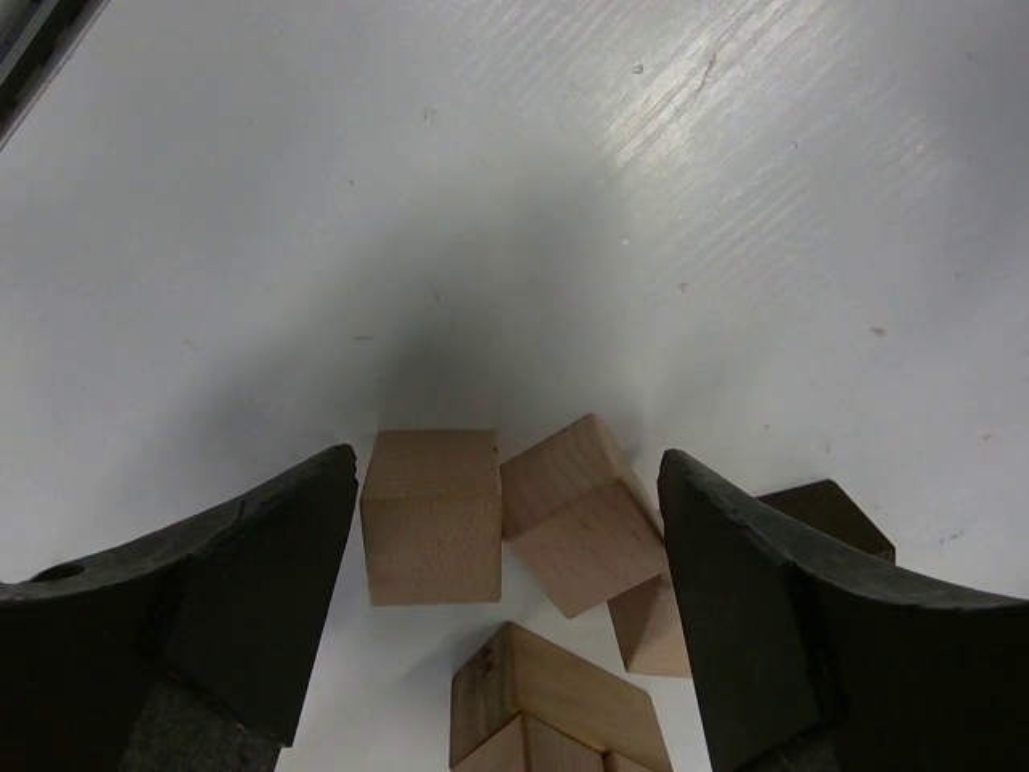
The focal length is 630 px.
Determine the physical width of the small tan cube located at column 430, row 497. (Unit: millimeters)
29
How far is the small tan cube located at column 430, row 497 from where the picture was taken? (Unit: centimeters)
13.2
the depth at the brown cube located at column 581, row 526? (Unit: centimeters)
13.9
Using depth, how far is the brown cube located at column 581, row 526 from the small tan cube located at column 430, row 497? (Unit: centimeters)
3.4
